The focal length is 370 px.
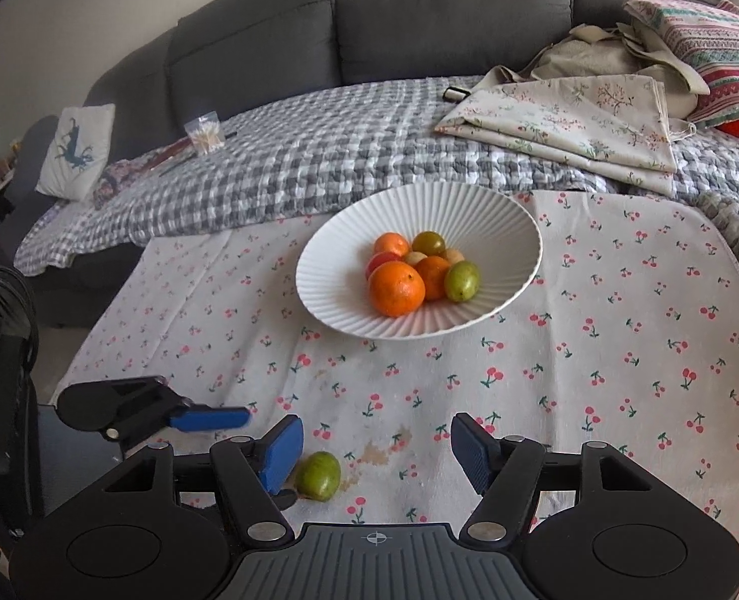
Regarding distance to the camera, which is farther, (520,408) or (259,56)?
(259,56)

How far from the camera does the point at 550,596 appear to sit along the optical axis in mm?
35

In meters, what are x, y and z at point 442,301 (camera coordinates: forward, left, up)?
(0.296, -0.058, -0.001)

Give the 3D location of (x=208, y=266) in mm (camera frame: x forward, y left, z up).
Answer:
(476, 218, 49)

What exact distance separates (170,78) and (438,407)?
4.206 feet

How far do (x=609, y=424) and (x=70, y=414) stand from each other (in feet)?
1.120

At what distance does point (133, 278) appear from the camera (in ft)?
1.715

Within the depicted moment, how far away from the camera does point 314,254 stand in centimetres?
35.7

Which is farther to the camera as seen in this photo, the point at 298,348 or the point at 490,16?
the point at 490,16

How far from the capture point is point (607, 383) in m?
0.221

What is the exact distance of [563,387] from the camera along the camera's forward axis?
23.1 centimetres

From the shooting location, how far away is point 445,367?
0.270 meters

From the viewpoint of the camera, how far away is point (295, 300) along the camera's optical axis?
0.363 meters

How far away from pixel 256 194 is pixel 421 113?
10.98 inches

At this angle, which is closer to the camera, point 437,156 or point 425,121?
point 437,156

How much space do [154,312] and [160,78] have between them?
1.015 metres

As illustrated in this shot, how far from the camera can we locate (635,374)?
0.708ft

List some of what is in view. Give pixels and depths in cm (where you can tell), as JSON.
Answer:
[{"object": "grey-and-white checked blanket", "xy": [302, 159], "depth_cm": 48.9}, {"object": "striped cushion", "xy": [720, 50]}, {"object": "folded floral fabric", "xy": [577, 120], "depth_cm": 42.0}, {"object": "dark grey sofa", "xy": [428, 28], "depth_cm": 68.2}, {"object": "brownish stain", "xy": [377, 454], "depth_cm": 23.5}]
